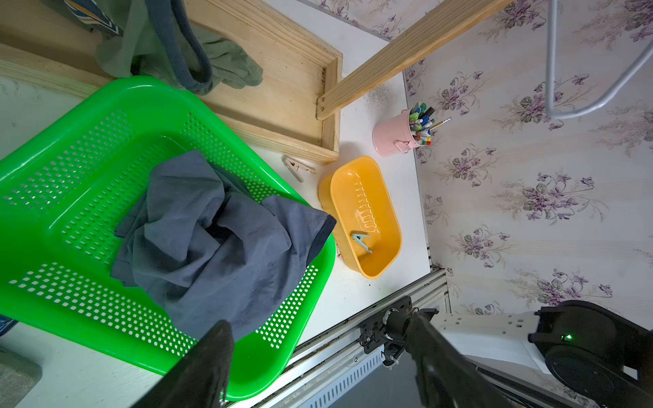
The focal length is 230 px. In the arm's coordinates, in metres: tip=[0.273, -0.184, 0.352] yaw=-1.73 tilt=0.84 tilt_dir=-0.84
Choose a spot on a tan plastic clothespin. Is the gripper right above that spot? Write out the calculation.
Tan plastic clothespin: pixel (293, 165)
Spot straight below the gripper: (219, 272)
Gap right in the picture ≈ 0.157 m
Gap up in the picture ≈ 0.177 m
Picture right, in the arm's axes = (cos(yaw), sin(yaw)) = (cos(-1.73), sin(-1.73)) = (-0.159, -0.987)
Picture up, in the arm's axes = (-sin(yaw), cos(yaw)) = (0.987, -0.159)
Move = gap right · picture right + gap up · picture up = 0.157 · (-0.159, -0.987) + 0.177 · (0.987, -0.159) = (0.150, -0.183) m
Goal = tip + move = (0.273, -0.184) + (0.150, -0.183) = (0.423, -0.367) m
Distance to move = √(0.150² + (-0.183)²) = 0.237 m
Lined up (within 0.02 m)? 0.237 ≥ 0.02, so no
